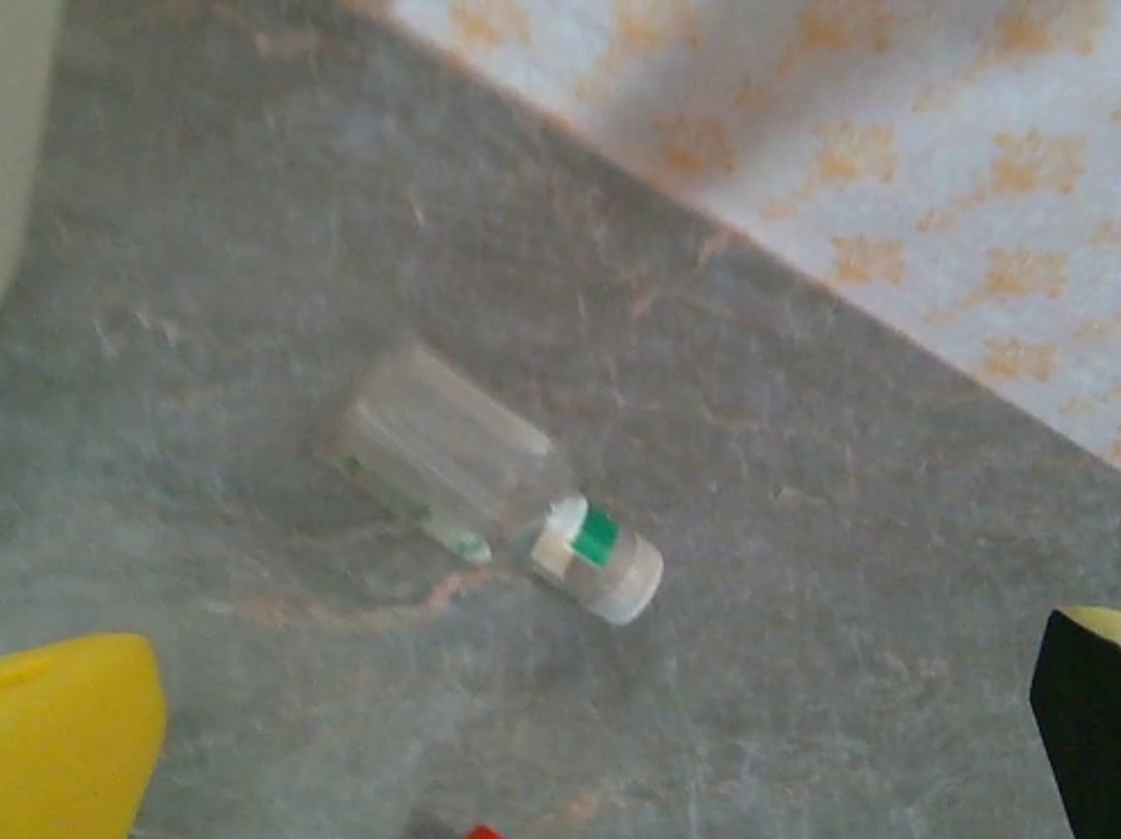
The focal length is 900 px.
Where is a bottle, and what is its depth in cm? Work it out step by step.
Position in the image: (439, 449)
Opposite edges: (359, 390), (645, 603)
Apparent size = sqrt((645 - 359)^2 + (603 - 390)^2) = 357 px
Physical size: about 15.9 cm
Distance from the camera = focal length * physical size / apparent size = 900 * 15.9 / 357 = 40.1 cm
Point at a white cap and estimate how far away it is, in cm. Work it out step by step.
Position in the image: (635, 587)
Opposite edges: (610, 622), (650, 543)
Apparent size = sqrt((650 - 610)^2 + (622 - 543)^2) = 89 px
Physical size: about 4.0 cm
Distance from the camera = focal length * physical size / apparent size = 900 * 4.0 / 89 = 40.4 cm
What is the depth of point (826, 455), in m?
0.547
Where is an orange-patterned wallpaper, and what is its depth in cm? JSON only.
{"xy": [981, 51], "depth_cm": 43.4}
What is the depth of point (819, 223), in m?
0.561
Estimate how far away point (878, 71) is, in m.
0.459
